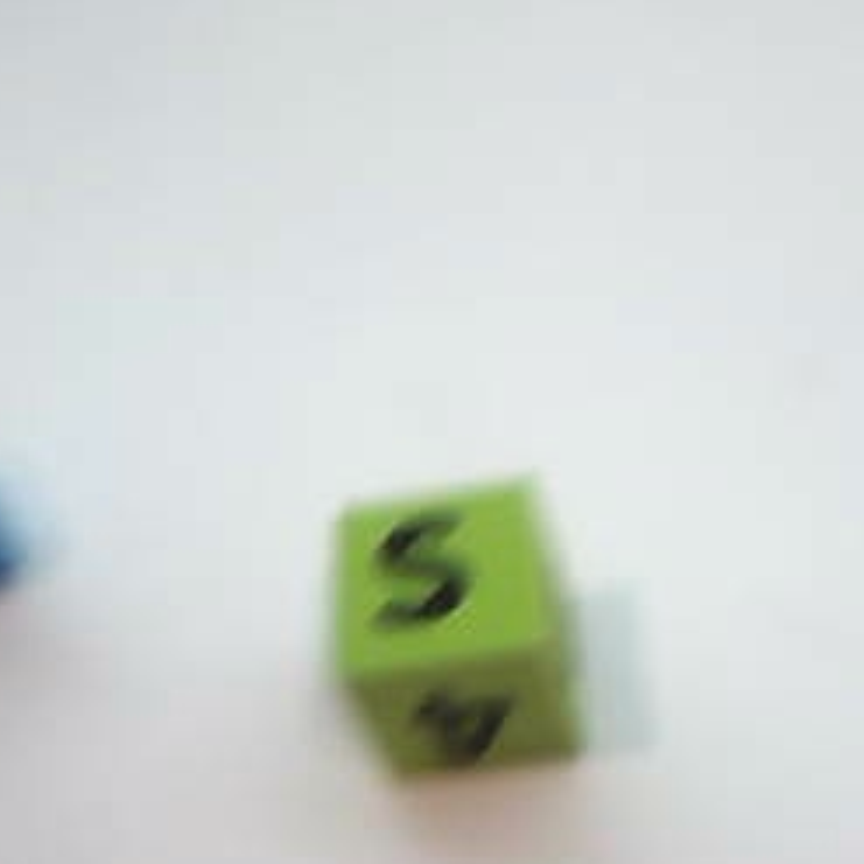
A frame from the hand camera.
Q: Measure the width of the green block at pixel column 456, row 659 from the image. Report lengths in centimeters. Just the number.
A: 5.3
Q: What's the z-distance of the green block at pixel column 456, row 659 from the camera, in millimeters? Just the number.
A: 363
